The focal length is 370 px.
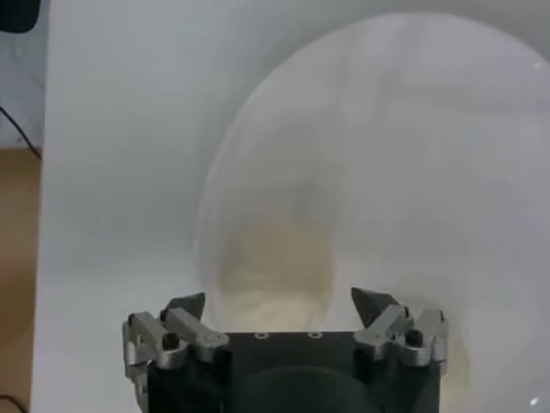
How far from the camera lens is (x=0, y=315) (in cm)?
89.6

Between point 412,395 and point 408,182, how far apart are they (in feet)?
0.572

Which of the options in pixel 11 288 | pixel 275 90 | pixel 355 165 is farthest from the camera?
pixel 11 288

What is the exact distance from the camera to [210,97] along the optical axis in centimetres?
25.8

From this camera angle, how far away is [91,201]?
251mm

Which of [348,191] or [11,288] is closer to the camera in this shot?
[348,191]

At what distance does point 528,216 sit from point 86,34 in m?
0.348

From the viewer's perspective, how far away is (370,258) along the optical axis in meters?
0.277

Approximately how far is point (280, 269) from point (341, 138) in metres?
0.103

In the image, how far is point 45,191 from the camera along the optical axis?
9.73 inches

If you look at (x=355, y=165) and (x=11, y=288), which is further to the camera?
(x=11, y=288)

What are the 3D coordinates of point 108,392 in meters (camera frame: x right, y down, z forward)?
(-0.121, 0.135, 0.259)

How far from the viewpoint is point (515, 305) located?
29.5cm

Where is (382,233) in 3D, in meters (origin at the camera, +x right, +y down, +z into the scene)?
(0.080, 0.020, 0.277)

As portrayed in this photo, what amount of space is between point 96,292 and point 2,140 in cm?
65.9

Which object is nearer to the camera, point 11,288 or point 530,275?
point 530,275

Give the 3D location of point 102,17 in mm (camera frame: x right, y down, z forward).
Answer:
(-117, -128, 246)

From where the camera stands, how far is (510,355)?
297mm

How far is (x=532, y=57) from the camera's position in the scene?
10.49 inches

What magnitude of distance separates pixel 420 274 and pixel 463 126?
0.374 feet

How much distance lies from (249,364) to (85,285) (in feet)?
0.543

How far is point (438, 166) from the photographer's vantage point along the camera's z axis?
0.913 ft

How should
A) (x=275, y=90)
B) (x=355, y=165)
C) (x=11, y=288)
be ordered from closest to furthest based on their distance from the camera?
1. (x=275, y=90)
2. (x=355, y=165)
3. (x=11, y=288)
